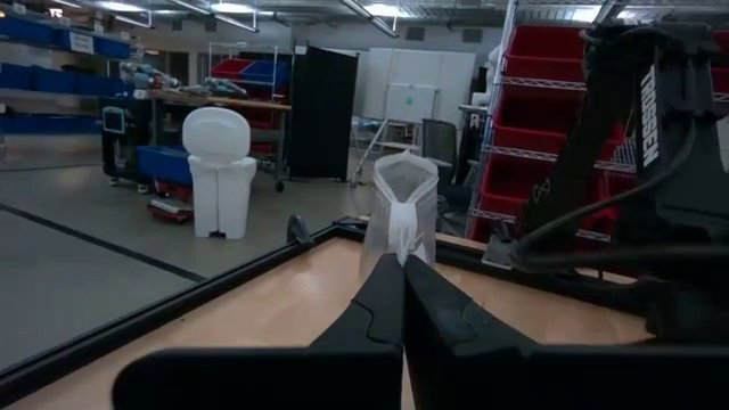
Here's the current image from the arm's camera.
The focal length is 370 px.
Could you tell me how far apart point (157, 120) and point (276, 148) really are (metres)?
about 1.269 metres
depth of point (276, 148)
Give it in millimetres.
about 4277 millimetres
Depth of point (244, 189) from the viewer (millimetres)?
about 2689 millimetres
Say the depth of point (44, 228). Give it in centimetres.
about 251.1 centimetres
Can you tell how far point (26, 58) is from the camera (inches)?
about 159.8 inches
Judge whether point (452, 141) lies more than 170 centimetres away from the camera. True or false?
true
